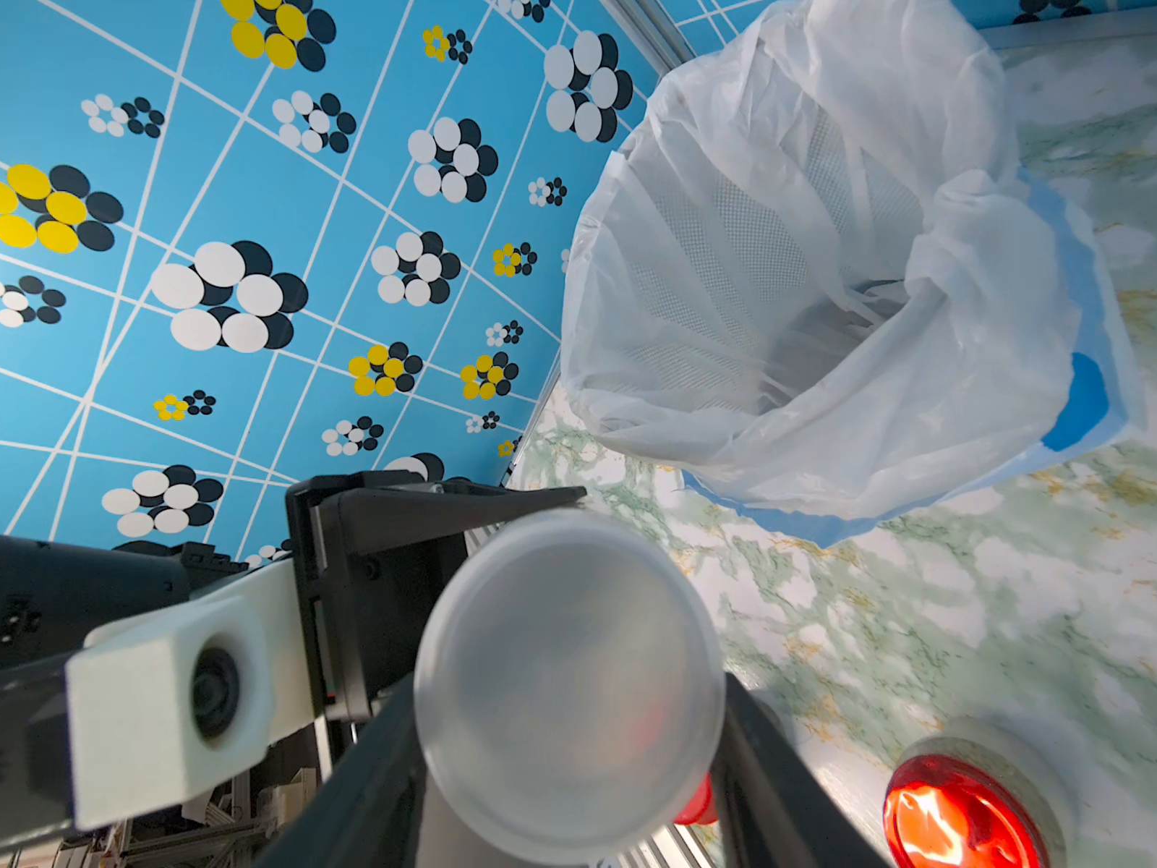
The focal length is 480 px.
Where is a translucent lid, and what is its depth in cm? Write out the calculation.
Pixel: (571, 684)
Edges: (413, 688), (726, 688)
Size in pixels = 726 − 413 = 313 px
Actual size ≈ 5.4 cm
Depth = focal length × actual size / size in pixels = 480 × 5.4 / 313 = 8.3 cm
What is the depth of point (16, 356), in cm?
49.5
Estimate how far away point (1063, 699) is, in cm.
30.5
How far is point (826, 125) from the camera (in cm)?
30.1
